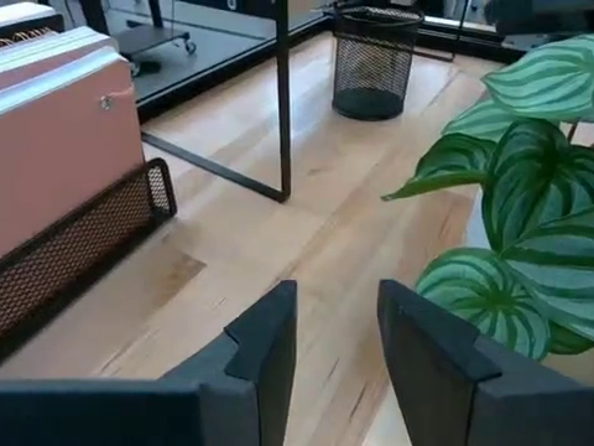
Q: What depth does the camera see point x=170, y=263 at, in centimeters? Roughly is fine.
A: Roughly 28 centimeters from the viewpoint.
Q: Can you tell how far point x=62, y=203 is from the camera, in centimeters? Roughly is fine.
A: It's about 23 centimeters away.
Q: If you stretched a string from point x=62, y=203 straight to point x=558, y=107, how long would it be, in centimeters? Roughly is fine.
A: It comes to 26 centimeters.
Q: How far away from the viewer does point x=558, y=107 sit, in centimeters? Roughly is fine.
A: Approximately 18 centimeters.
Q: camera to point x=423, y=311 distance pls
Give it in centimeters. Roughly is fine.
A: I'd say 8 centimeters.
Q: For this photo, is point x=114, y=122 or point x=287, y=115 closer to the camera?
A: Point x=114, y=122 is closest.
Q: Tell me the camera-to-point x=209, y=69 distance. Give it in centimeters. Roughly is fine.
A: 51 centimeters from the camera.
